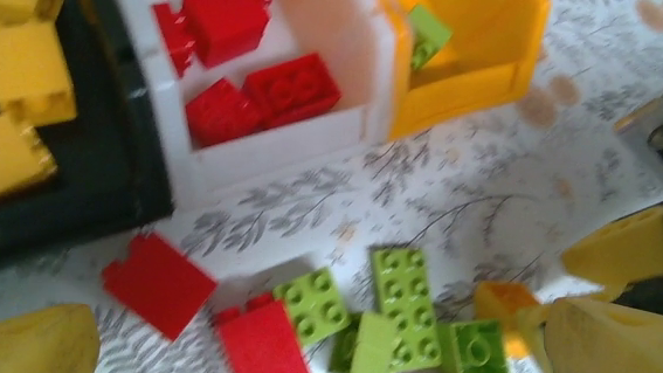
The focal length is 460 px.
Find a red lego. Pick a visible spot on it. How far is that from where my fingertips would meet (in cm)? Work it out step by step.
Where the fingertips would meet: pixel (322, 321), depth ≈ 9.4 cm
Red lego: pixel (158, 282), depth ≈ 19.7 cm
Ahead = object depth − fingertip depth = 19.7 − 9.4 = 10.3 cm
Right of the fingertips ≈ -6.9 cm
Down from the fingertips ≈ 2.1 cm
Total distance = √(ahead² + right² + down²) = √(10.3² + (-6.9)² + 2.1²) = 12.6 cm
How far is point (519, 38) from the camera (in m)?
0.293
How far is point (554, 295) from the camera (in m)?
0.296
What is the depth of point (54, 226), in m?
0.186
